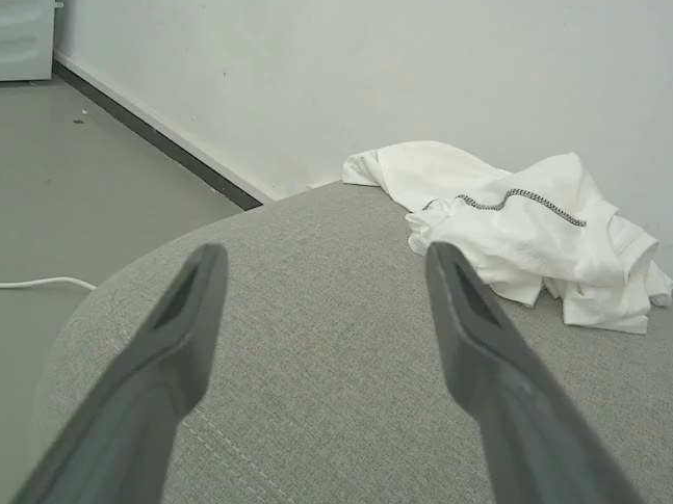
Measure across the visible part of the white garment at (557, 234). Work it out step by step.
Real size ≈ 29.6 cm
Edges: (386, 147), (671, 293)
Size in pixels = √((671 − 386)² + (293 − 147)²) = 320 px
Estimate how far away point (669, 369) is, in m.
0.355
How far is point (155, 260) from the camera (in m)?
0.387
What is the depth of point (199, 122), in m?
1.177
